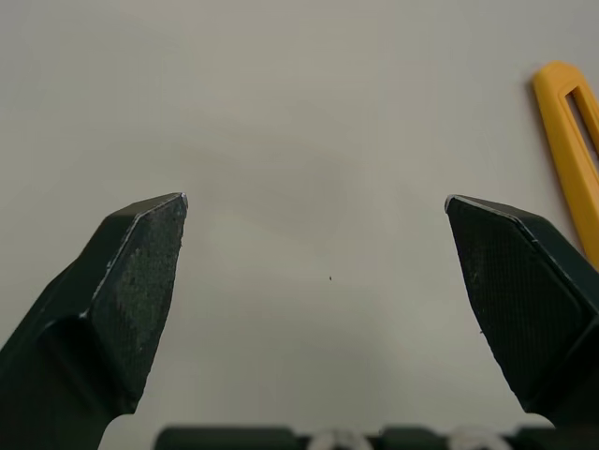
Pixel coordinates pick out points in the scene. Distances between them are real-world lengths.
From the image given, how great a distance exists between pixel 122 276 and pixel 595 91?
232 millimetres

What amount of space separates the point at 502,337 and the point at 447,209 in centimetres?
3.7

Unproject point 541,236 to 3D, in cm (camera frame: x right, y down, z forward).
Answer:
(4.4, 0.3, 6.6)

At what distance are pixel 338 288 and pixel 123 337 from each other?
0.230 feet

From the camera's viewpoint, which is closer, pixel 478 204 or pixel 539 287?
pixel 539 287

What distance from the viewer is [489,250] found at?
78 mm

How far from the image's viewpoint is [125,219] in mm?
70

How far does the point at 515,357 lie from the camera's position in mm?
69

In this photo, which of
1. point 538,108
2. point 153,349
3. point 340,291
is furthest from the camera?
point 538,108

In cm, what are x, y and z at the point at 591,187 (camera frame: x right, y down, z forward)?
(12.8, -1.5, 15.8)

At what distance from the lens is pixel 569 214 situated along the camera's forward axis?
159mm

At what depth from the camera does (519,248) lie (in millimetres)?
68

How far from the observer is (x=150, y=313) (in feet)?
0.242

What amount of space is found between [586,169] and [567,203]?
0.017 meters

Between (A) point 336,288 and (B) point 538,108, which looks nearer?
(A) point 336,288

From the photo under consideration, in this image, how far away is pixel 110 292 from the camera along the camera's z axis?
2.37 inches

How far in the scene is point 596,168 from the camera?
0.543ft

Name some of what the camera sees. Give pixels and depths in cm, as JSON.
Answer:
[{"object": "knife", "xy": [572, 149], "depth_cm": 16.6}]
